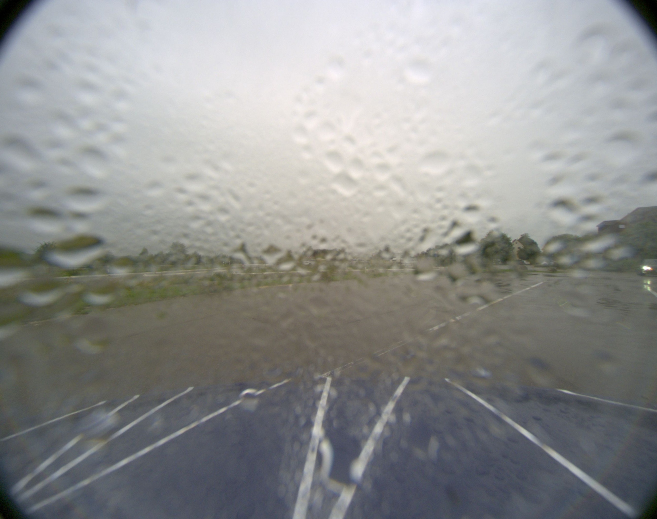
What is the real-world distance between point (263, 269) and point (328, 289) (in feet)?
90.1

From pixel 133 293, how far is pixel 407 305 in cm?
1079

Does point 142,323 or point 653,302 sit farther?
point 653,302

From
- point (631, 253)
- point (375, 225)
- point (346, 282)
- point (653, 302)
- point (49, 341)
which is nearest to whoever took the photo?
point (49, 341)

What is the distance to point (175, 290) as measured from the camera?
10515mm

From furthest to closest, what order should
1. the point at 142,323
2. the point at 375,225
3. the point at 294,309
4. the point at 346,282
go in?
1. the point at 375,225
2. the point at 346,282
3. the point at 294,309
4. the point at 142,323

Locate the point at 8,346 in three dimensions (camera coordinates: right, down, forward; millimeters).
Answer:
(-5815, 1530, 4172)

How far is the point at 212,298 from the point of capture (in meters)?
8.93

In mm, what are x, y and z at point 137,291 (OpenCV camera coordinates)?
(-8150, 1226, 9760)

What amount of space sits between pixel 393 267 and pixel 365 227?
48.6 ft

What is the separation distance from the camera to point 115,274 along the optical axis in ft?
98.2

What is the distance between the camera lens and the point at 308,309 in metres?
7.32

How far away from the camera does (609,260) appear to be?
36.9 meters

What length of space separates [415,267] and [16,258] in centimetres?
10768

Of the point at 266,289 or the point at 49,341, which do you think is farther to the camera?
the point at 266,289

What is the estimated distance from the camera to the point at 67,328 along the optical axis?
5185 millimetres

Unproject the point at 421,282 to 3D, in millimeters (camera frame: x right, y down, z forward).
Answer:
(5654, 1252, 14259)

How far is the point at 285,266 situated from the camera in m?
41.3

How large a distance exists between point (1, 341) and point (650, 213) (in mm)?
82298

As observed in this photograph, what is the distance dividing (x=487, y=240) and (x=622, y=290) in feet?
69.9

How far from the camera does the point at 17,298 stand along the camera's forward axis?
6.76 m

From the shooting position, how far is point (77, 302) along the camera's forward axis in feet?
24.6

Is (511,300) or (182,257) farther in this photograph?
(182,257)
